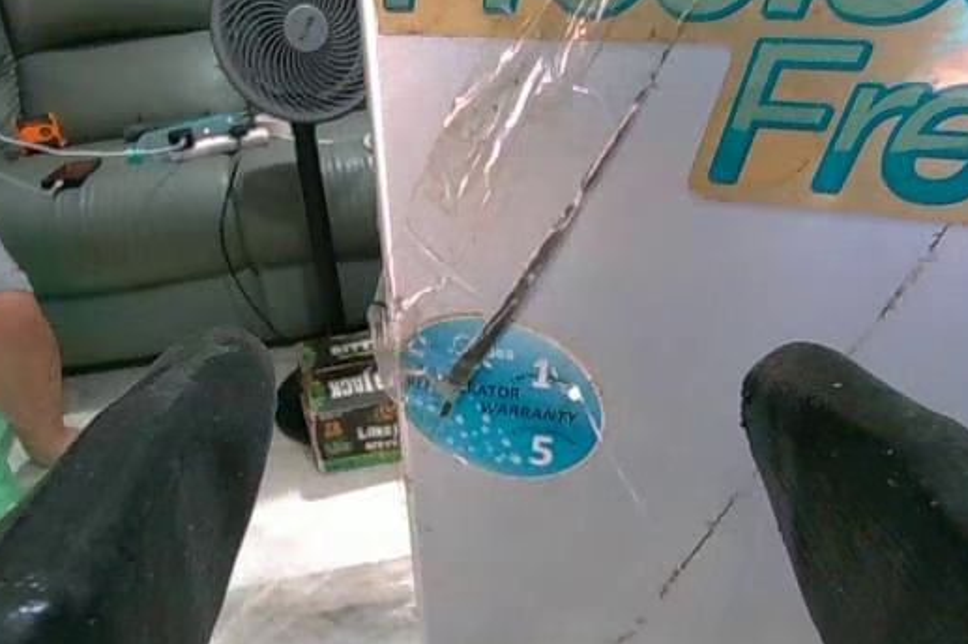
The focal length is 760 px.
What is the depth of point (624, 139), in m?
0.22
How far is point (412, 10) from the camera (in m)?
0.21
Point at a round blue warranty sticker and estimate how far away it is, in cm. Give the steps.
Position in the image: (506, 399)
Edges: (407, 376), (602, 421)
Size in the image = sqrt((602 - 407)^2 + (421 - 376)^2) = 200 px
Physical size: about 7.4 cm
Depth = focal length * physical size / size in the image = 760 * 7.4 / 200 = 28.1 cm
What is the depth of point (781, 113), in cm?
20.9
